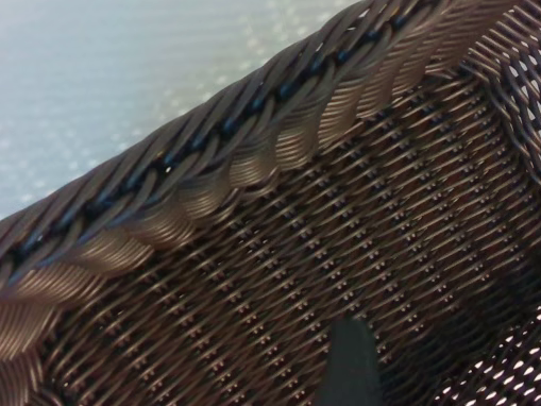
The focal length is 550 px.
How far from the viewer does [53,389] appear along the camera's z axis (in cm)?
26.0

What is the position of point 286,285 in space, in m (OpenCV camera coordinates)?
(0.008, 0.043, 0.293)

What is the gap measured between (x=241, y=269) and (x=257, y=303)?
2.0 centimetres

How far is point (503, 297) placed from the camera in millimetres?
329

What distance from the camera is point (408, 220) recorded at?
1.028 feet

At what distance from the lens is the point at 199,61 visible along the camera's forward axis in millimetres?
282

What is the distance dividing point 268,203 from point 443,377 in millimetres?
141

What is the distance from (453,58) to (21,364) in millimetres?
270

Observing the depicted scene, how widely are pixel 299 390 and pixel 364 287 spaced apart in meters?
0.064

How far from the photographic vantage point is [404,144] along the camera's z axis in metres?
0.312

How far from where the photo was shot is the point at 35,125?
0.259 m

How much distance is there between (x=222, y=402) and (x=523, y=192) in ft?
0.703

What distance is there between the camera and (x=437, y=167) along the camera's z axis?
0.318 meters

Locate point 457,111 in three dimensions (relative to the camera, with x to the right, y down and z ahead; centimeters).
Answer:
(11.1, -5.5, 32.2)

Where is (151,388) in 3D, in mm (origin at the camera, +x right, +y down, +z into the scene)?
(-57, 89, 273)

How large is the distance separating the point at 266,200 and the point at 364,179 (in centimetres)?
5.8

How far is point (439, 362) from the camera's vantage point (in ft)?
1.038

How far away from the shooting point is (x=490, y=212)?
32.8 cm
